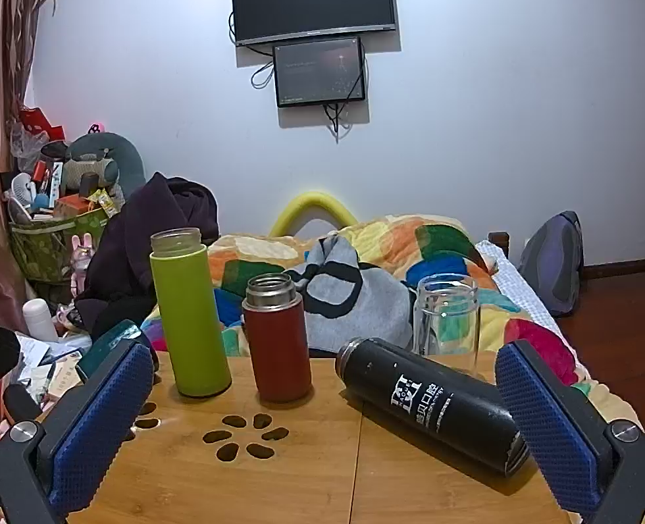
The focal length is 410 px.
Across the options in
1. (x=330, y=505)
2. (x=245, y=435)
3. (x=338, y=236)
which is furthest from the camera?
(x=338, y=236)

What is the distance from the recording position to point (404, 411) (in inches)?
12.94

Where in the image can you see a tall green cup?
(189,314)

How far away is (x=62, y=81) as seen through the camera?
1831mm

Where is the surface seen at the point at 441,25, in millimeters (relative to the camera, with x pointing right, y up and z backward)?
(556, 1078, -1586)

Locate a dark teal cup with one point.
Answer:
[110, 343]

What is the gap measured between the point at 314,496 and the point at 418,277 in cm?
71.4

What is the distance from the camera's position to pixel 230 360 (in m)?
0.51

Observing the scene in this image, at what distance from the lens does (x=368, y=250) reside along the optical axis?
1121 millimetres

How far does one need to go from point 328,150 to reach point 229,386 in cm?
156.1

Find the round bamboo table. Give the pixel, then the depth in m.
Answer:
(330,517), 0.257 m

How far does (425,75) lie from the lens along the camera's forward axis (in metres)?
1.68

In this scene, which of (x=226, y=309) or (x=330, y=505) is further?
(x=226, y=309)

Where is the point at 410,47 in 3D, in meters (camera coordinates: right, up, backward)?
(0.405, 0.974, -1.641)

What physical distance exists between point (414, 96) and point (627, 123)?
120.6 cm

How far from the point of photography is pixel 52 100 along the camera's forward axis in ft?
6.14

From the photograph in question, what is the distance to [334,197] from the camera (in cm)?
192.6

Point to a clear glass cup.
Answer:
[445,323]

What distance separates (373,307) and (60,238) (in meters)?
1.61

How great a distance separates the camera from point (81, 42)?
5.740 feet

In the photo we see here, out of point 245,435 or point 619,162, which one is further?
point 619,162

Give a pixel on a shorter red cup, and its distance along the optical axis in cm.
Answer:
(277, 339), 38.7 cm

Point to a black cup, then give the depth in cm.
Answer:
[432,405], 30.6 cm
